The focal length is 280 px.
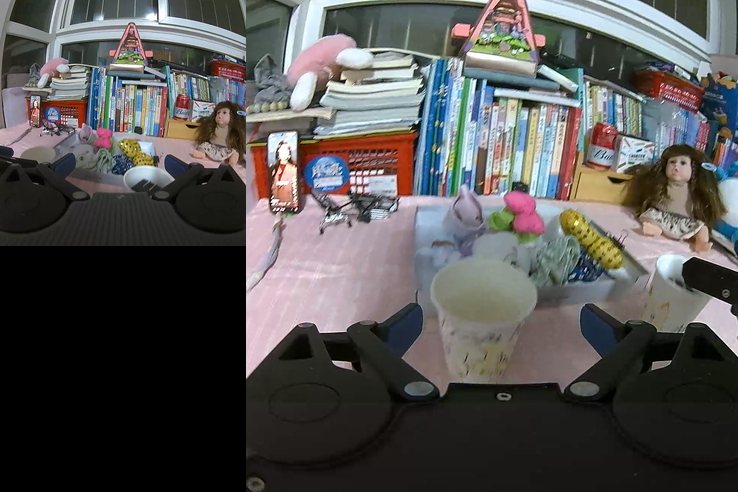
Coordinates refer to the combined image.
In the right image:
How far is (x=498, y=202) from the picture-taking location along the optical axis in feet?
1.977

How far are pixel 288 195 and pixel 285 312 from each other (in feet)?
0.987

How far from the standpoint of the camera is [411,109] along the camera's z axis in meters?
0.462

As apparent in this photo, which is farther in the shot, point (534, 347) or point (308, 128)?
point (308, 128)

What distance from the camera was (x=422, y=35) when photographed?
63.8cm

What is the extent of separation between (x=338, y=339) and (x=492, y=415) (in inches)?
2.40

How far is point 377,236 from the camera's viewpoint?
1.350 ft

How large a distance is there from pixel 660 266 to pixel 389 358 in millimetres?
268

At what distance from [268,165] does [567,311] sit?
569mm

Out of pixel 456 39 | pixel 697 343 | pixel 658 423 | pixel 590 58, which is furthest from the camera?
pixel 590 58

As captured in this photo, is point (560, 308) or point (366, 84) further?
point (366, 84)

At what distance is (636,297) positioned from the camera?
1.111ft

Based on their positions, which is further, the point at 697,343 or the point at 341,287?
the point at 341,287

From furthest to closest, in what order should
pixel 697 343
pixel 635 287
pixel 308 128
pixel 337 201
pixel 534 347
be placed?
1. pixel 337 201
2. pixel 308 128
3. pixel 635 287
4. pixel 534 347
5. pixel 697 343

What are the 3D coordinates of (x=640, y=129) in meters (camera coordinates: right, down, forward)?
(0.409, -0.321, 0.661)

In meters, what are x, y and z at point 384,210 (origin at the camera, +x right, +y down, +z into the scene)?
(-0.190, -0.062, 0.472)

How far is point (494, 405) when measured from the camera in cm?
5.6

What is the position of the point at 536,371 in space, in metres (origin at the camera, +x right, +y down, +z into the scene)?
(0.040, 0.114, 0.237)

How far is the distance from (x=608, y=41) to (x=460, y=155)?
635mm

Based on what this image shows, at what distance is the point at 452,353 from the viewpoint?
19.8 centimetres

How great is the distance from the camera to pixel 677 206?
531 mm

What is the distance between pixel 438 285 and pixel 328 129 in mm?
431

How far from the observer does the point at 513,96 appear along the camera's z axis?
53.6 centimetres
